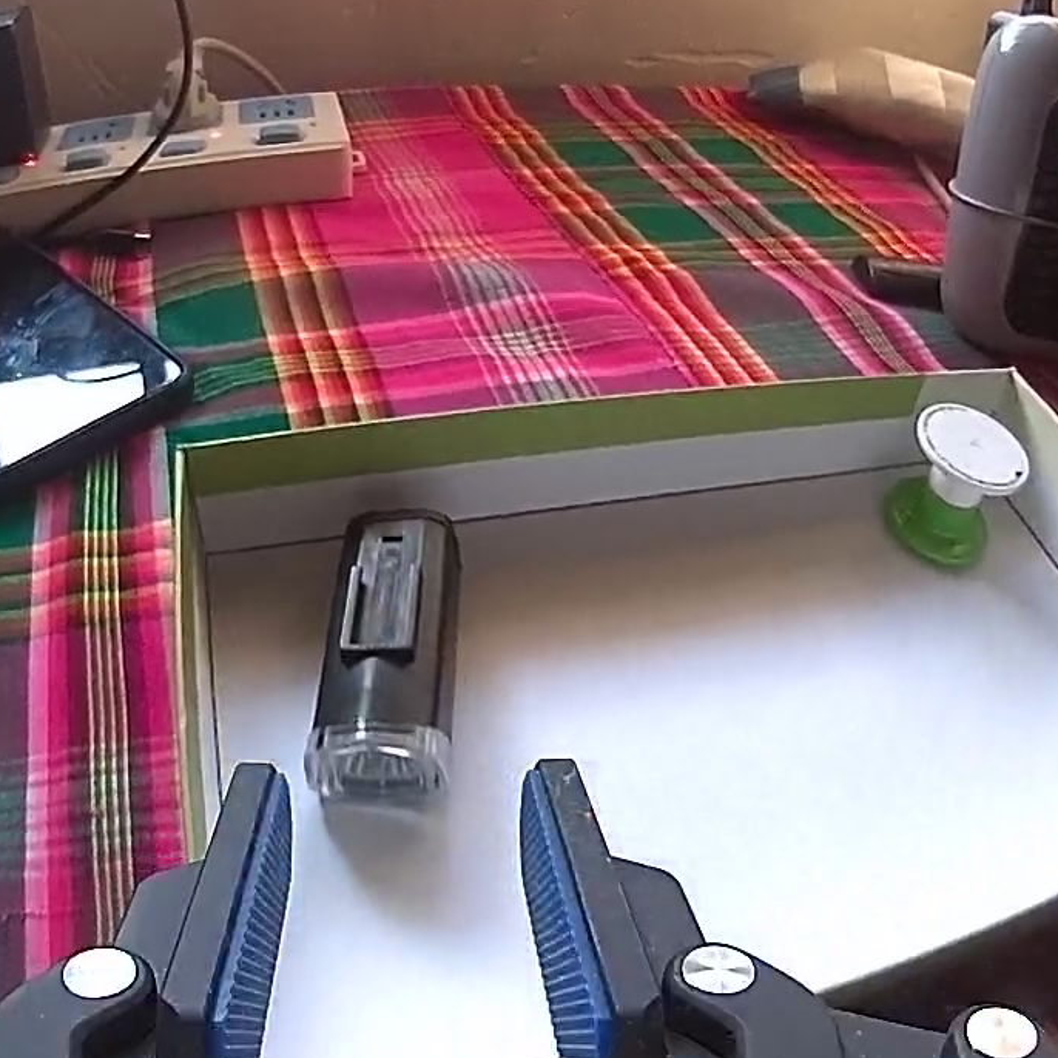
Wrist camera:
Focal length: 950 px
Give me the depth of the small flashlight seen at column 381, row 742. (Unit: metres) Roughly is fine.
0.17 metres.
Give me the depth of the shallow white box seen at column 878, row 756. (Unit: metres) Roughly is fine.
0.19 metres.
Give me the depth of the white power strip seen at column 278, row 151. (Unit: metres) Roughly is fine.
0.37 metres.
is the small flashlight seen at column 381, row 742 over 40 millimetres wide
No.
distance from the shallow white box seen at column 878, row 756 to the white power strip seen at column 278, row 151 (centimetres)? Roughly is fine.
32 centimetres.
